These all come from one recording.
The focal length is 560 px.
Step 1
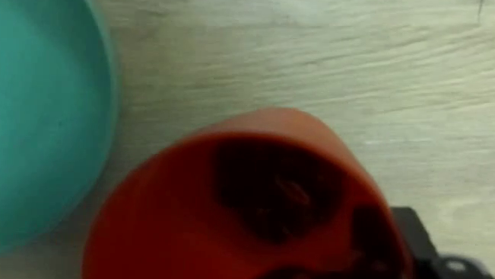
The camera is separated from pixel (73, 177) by 24.7 centimeters.
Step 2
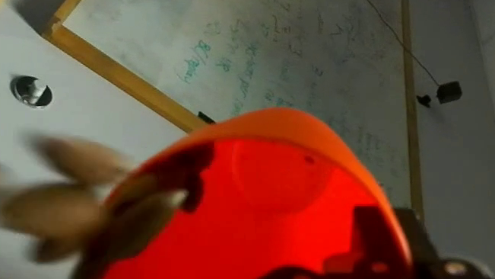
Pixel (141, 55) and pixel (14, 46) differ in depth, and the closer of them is pixel (14, 46).
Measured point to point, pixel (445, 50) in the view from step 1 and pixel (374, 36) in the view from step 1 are 4.4 centimeters apart.
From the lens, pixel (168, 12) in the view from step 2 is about 137.3 centimeters away.
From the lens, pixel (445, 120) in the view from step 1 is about 32.4 centimeters away.
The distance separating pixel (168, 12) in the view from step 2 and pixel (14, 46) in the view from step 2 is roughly 44.7 centimeters.
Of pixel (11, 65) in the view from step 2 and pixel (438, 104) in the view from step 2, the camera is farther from pixel (438, 104) in the view from step 2.
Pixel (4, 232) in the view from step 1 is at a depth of 24.6 centimeters.
